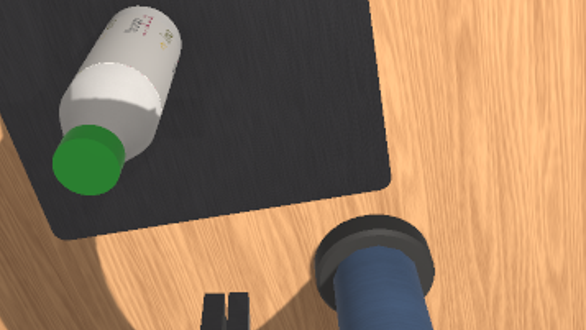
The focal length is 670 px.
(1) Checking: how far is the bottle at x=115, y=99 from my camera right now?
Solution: 31.8 centimetres
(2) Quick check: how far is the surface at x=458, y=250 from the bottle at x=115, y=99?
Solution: 31.3 centimetres
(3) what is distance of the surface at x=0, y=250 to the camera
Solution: 51.4 centimetres
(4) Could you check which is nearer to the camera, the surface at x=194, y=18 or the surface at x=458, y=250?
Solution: the surface at x=194, y=18
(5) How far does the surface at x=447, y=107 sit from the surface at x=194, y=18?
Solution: 18.1 centimetres
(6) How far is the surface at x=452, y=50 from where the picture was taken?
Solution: 43.8 centimetres
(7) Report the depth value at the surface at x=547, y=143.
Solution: 47.8 centimetres
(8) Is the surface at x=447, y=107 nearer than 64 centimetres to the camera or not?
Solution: yes
